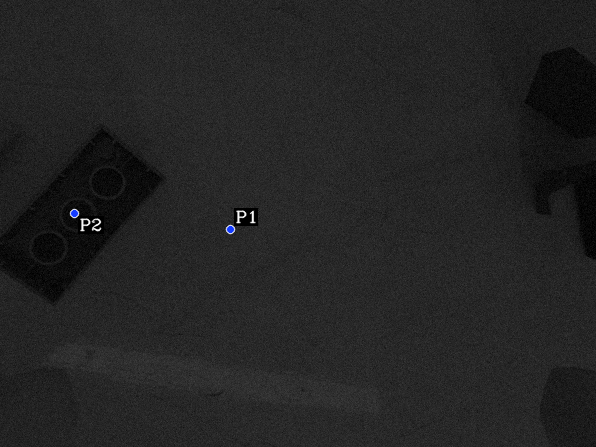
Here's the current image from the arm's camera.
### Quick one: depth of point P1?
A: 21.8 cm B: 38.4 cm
A

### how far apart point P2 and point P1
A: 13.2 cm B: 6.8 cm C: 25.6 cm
B

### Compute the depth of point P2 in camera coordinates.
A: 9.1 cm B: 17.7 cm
B

